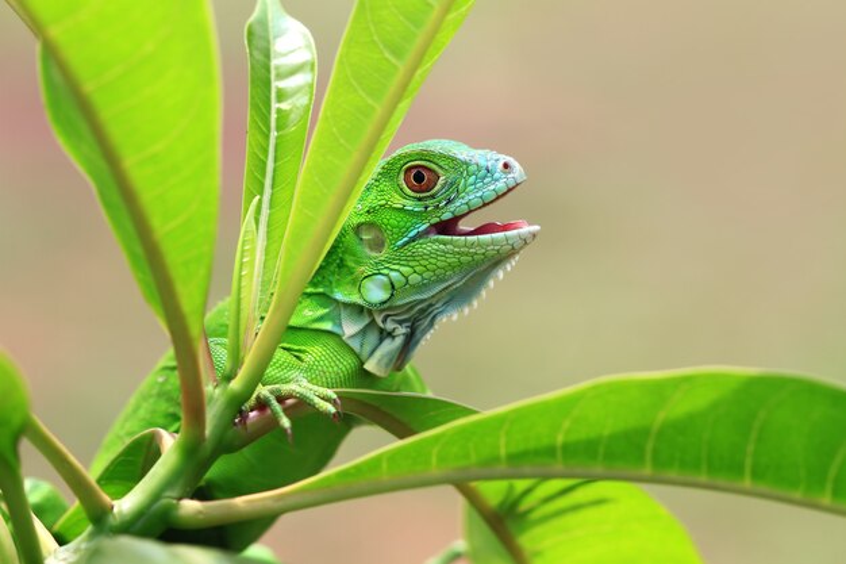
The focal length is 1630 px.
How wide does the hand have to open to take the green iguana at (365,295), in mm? About 41mm
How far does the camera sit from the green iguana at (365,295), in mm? About 419mm
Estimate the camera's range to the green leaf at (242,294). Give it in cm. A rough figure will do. About 31cm
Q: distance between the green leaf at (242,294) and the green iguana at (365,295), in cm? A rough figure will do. About 11cm
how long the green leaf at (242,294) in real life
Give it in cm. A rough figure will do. About 4cm
